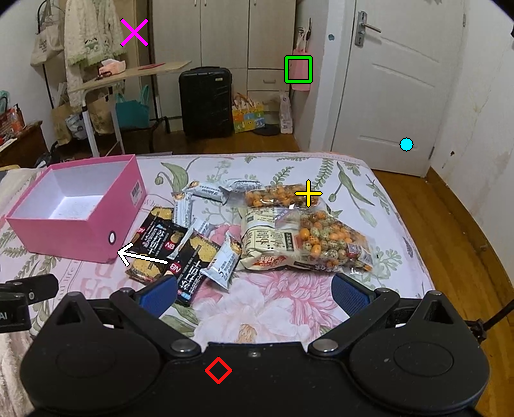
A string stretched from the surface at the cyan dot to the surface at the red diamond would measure 1.767 m.
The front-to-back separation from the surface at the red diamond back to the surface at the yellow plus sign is 0.387 m.
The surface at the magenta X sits 1.222 m from the camera.
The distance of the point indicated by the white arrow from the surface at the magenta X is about 1.834 m.
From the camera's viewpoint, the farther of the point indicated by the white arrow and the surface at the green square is the surface at the green square.
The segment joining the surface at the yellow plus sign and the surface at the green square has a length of 1.257 m.
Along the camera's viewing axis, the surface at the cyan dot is 1.339 m out.
